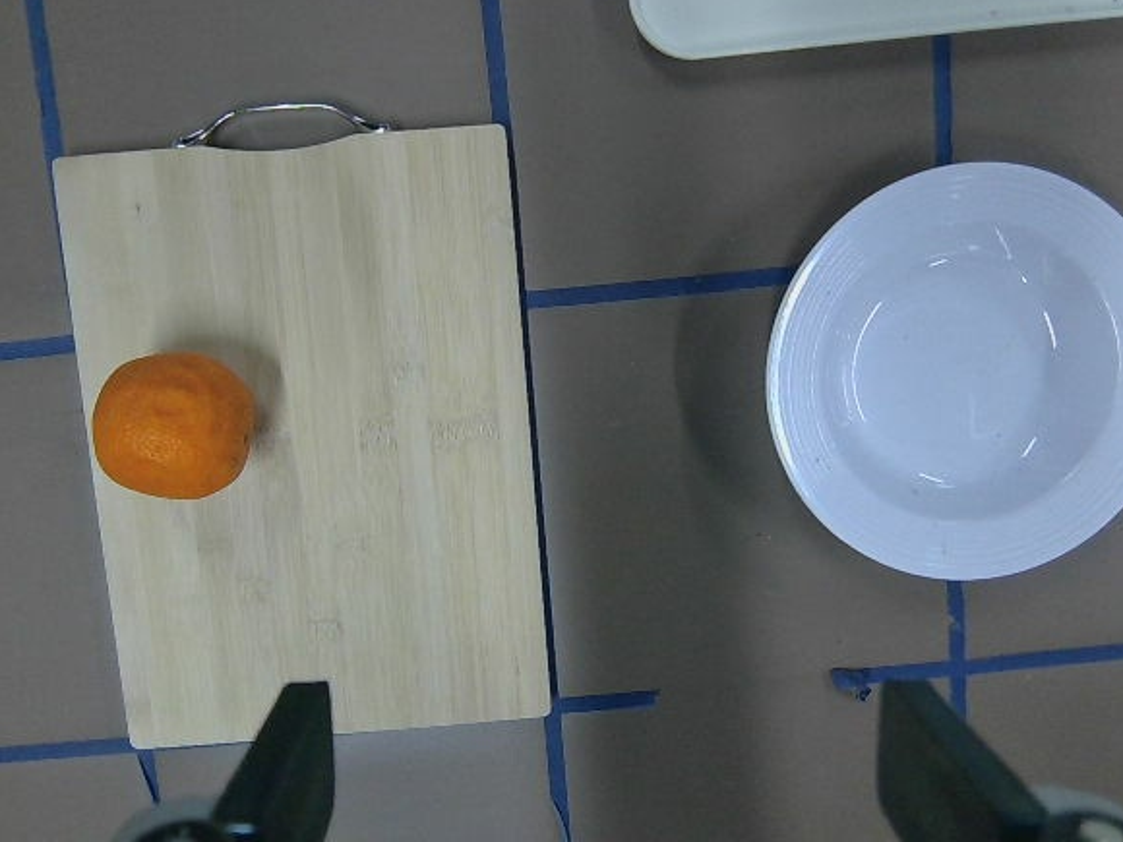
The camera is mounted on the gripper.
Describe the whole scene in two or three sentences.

A light wooden cutting board with a metal handle lies on a grey-brown surface marked with blue tape, and an orange fruit rests on its left side. To the right is an empty round white dish, with part of a white tray-like object at the top edge. Two dark gripper fingers show at the bottom of the view.

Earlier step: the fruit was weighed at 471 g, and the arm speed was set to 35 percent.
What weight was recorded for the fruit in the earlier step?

471 g

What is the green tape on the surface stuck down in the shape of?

The tape is blue, forming a grid.

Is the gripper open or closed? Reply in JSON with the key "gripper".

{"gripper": "open"}

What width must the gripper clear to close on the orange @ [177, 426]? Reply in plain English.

A gripper closing on the orange @ [177, 426] needs an opening of about 0.079 meters.

